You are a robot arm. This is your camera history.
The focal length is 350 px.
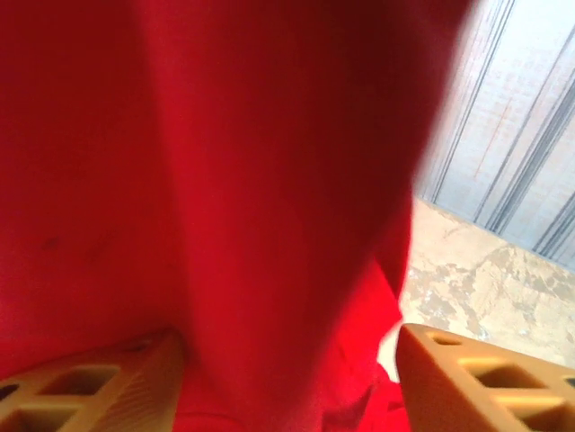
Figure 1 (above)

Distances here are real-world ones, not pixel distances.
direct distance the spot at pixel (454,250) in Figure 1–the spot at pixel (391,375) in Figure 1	21.3 centimetres.
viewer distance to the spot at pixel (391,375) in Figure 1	35.0 centimetres.
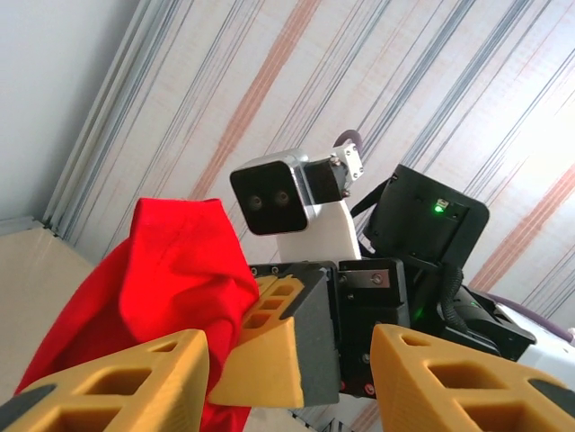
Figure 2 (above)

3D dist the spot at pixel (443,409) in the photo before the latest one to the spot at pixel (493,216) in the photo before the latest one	59.0 centimetres.
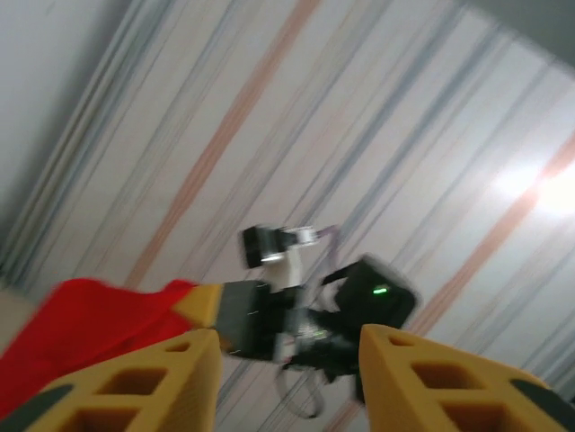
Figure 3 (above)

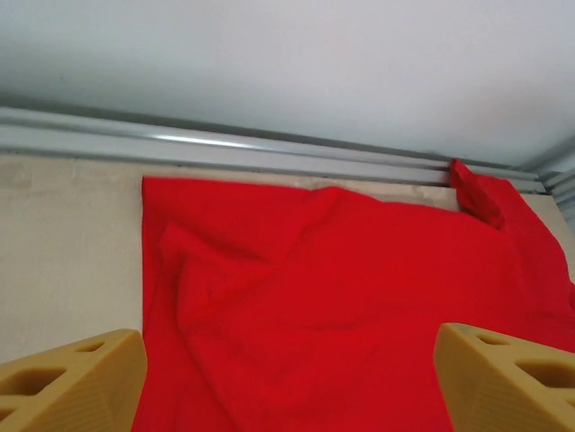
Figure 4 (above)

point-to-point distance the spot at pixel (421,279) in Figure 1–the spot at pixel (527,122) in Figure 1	26.5 centimetres.
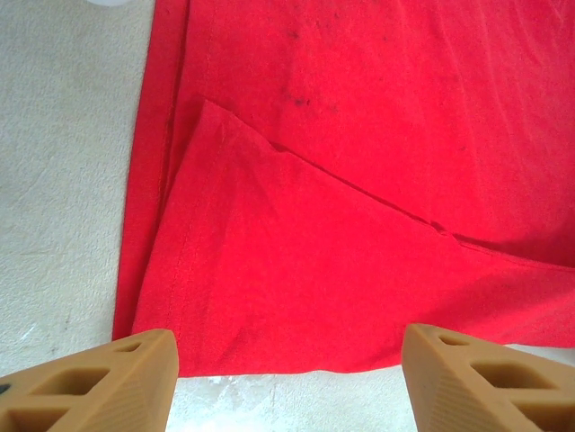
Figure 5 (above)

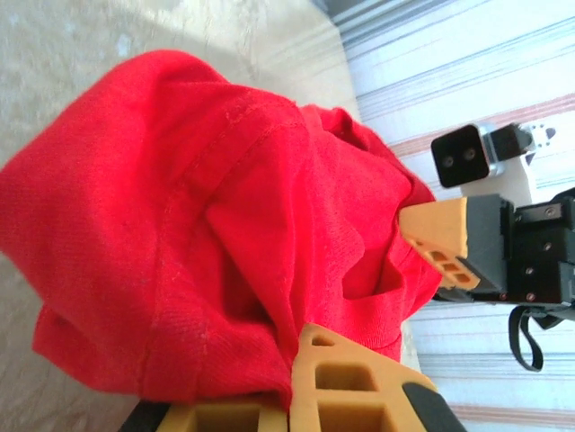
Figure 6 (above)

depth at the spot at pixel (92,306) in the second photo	10.4 centimetres.
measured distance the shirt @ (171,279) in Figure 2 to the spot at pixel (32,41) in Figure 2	65.8 centimetres.
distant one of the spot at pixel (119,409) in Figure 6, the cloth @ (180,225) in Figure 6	The spot at pixel (119,409) in Figure 6.
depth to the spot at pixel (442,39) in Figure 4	37.3 centimetres.
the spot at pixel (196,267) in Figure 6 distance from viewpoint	6.7 centimetres.
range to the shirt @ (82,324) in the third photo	25.9 centimetres.
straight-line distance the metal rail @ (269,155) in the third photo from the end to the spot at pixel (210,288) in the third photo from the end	17.0 centimetres.
